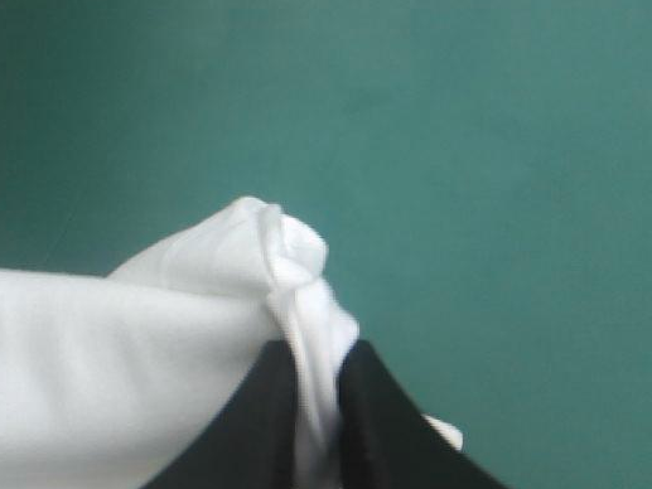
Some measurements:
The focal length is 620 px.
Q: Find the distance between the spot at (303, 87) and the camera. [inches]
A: It's 8.2 in away.
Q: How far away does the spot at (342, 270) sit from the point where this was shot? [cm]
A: Somewhere near 19.9 cm.
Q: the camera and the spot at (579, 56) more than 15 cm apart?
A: yep
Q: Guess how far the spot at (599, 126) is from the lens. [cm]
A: That's 21.9 cm.
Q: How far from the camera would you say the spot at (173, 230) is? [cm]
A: About 19.4 cm from the camera.
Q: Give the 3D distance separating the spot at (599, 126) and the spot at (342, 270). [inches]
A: My estimate is 4.1 in.
